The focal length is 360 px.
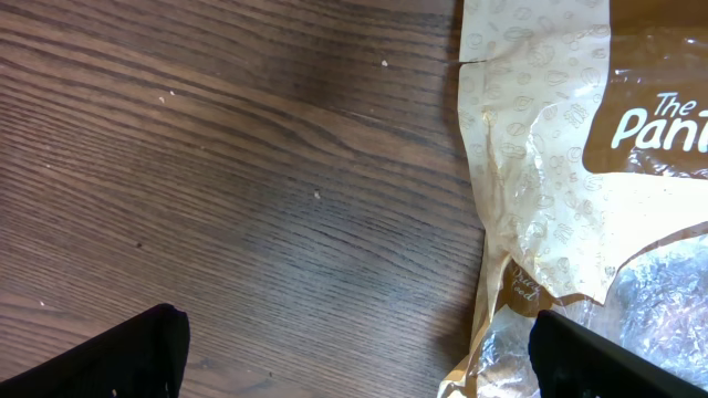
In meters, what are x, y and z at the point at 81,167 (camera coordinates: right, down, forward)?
(-0.136, -0.016, 0.177)

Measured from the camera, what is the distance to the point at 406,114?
14.5cm

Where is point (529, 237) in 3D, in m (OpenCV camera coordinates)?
(0.061, 0.013, 0.125)

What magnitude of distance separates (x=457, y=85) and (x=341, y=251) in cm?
9.0

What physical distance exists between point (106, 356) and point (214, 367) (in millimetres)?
167

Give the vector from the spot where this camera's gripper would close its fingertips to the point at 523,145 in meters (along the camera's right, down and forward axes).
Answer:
(0.057, -0.052, 0.023)

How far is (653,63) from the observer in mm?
107

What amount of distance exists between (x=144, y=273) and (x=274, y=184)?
0.319 ft

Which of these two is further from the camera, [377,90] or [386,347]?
[386,347]

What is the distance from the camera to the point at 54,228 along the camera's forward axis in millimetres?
193

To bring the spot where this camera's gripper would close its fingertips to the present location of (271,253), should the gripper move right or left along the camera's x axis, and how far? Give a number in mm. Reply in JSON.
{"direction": "left", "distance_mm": 41}

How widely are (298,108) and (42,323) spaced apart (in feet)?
0.719

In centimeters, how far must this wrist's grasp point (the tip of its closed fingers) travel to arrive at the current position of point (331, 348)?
11.2

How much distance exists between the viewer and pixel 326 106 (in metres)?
0.149

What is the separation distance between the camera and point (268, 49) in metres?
0.144

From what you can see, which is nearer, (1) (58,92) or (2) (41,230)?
(1) (58,92)

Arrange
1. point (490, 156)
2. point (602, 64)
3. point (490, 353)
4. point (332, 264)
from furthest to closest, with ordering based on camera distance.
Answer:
point (332, 264), point (490, 353), point (490, 156), point (602, 64)

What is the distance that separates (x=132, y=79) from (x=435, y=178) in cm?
13.9

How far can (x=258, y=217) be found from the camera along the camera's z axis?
0.173 m

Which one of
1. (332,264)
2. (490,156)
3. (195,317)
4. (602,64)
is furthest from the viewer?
(195,317)

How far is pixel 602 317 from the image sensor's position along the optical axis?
0.134m

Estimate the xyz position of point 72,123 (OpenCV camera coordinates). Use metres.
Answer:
(-0.134, -0.036, 0.168)

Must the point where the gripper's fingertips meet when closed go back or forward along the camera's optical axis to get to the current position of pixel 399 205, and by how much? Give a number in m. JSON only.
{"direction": "forward", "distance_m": 0.065}

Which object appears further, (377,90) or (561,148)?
(377,90)

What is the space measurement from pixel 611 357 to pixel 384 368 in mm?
146

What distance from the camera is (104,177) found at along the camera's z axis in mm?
177

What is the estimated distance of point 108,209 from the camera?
18.3 centimetres
